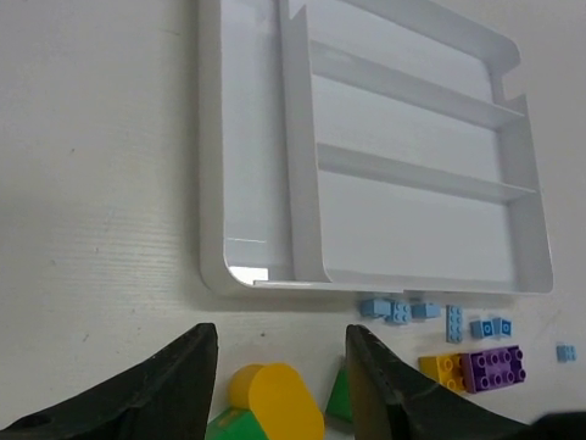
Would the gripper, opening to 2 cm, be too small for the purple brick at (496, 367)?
yes
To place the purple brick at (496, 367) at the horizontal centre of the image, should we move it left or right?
left
